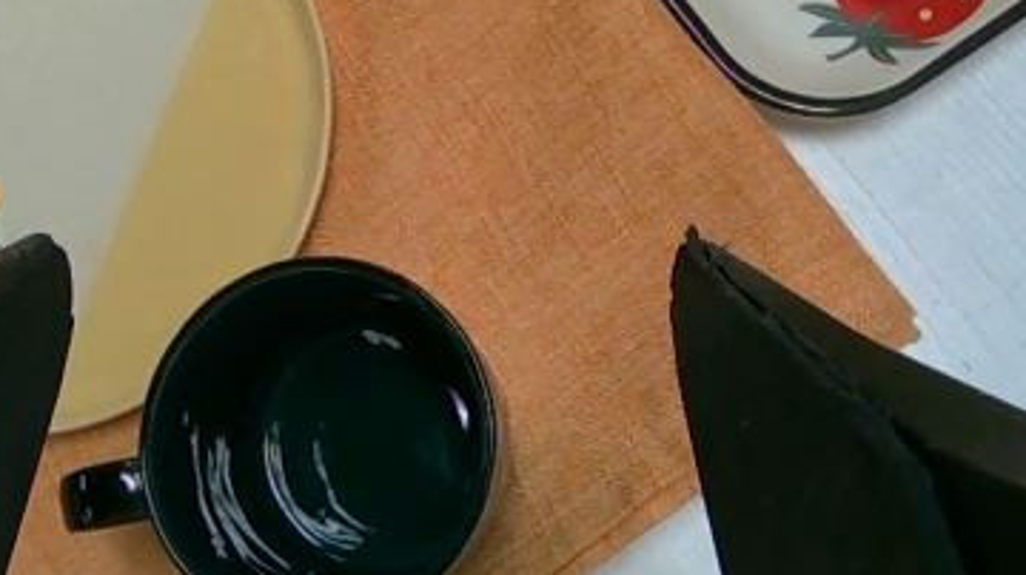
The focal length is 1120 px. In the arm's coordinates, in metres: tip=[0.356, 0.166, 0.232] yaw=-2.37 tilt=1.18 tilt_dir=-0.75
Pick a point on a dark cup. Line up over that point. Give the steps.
Dark cup: at (312, 473)
Where the gripper would land: (451, 360)
Offset right in the picture ≈ -0.049 m
Offset up in the picture ≈ -0.026 m
Picture right, in the arm's axes = (cos(yaw), sin(yaw)) = (cos(-2.37), sin(-2.37)) = (-0.717, -0.697)
Picture up, in the arm's axes = (-sin(yaw), cos(yaw)) = (0.697, -0.717)
Move = offset right * picture right + offset up * picture up = -0.049 * (-0.717, -0.697) + (-0.026) * (0.697, -0.717) = (0.017, 0.053) m
New position = tip + move = (0.356, 0.166) + (0.017, 0.053) = (0.373, 0.219) m
Distance to move = sqrt(0.017^2 + 0.053^2) = 0.056 m
Lined up to begin with (within 0.02 m)? 0.056 >= 0.02, so no
